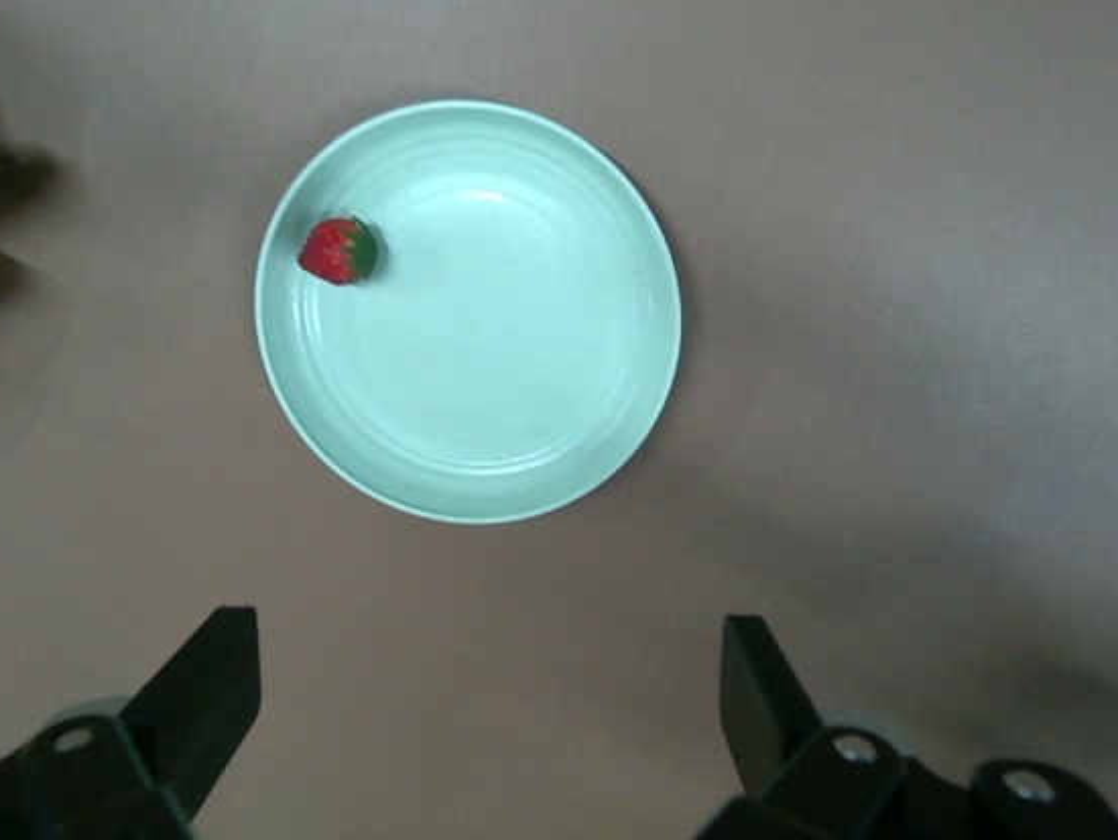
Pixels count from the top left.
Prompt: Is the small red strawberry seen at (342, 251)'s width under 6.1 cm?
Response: yep

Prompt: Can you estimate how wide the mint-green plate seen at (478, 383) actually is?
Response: 19.8 cm

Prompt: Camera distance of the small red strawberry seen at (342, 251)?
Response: 35.4 cm

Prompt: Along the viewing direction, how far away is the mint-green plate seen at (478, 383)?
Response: 39.2 cm

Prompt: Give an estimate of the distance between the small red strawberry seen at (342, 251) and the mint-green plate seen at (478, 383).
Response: 9.2 cm

